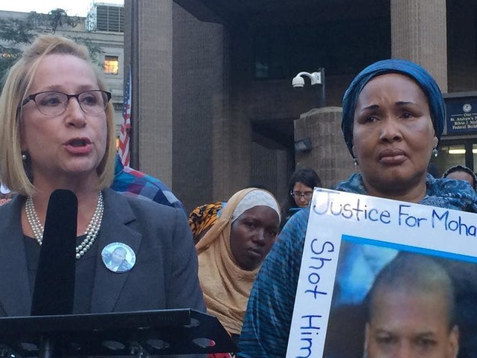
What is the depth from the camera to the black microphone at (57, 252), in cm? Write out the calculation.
Edges: (59, 189), (51, 315)
Physical size across the view ≈ 26.8 cm
Apparent size = √((59 - 51)² + (315 - 189)²) = 126 px
Focal length ≈ 780 px
Distance from the camera = focal length · physical size / apparent size = 780 · 26.8 / 126 = 165.9 cm
